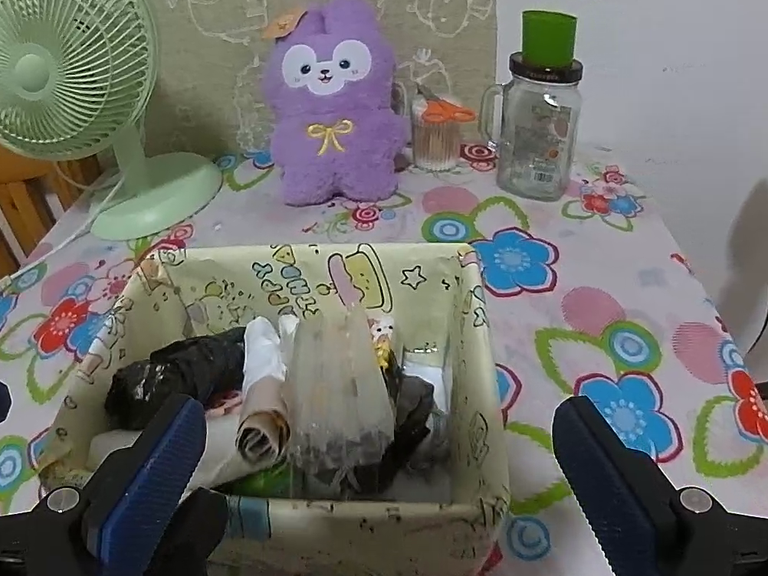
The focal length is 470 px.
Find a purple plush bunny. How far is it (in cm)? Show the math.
Location: (336, 104)
Edges: (272, 108), (391, 93)
Size in pixels = sqrt((391 - 272)^2 + (108 - 93)^2) = 120 px
True size ≈ 12.2 cm
Distance = focal length * true size / size in pixels = 470 * 12.2 / 120 = 47.8 cm
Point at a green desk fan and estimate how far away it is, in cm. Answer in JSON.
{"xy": [57, 54], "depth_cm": 29.1}
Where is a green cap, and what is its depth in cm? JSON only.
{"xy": [549, 40], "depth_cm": 36.8}
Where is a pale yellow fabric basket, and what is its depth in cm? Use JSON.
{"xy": [359, 544], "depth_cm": 15.4}
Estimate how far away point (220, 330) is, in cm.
29.7
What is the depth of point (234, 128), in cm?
57.5
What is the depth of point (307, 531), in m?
0.14
